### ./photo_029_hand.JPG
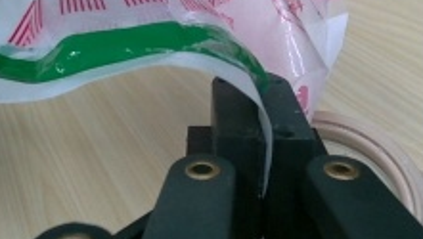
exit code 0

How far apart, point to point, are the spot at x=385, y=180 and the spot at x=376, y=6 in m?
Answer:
approximately 0.244 metres
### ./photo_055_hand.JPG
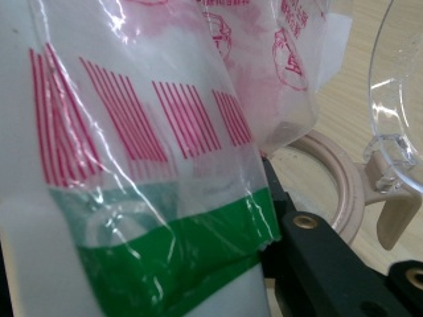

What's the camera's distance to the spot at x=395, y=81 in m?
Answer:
approximately 0.113 metres
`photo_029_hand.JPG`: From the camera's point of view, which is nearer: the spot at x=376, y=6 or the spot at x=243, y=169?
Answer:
the spot at x=243, y=169
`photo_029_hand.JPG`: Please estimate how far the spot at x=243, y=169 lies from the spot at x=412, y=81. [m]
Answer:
approximately 0.256 metres
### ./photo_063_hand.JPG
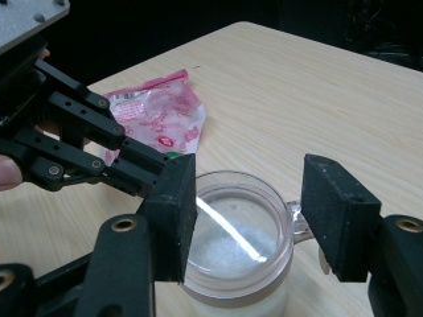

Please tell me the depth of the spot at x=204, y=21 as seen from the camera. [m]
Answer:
approximately 1.267 metres
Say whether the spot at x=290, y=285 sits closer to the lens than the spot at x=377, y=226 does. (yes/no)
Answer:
no
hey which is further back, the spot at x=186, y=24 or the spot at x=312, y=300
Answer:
the spot at x=186, y=24
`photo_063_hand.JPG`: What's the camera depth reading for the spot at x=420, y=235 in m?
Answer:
approximately 0.061 metres
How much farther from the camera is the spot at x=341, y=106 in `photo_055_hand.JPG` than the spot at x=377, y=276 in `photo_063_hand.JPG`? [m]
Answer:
0.211 metres
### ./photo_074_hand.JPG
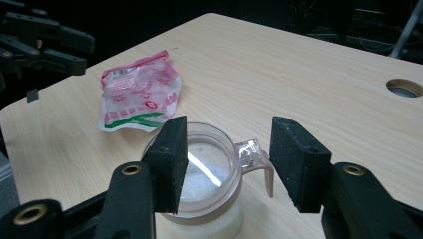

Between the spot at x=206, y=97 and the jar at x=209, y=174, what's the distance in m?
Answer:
approximately 0.225 metres
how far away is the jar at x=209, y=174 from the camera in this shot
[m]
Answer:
approximately 0.178 metres
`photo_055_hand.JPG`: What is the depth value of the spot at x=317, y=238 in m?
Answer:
approximately 0.067 metres
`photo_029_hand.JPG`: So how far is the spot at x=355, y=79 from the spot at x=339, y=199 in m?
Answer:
approximately 0.255 metres
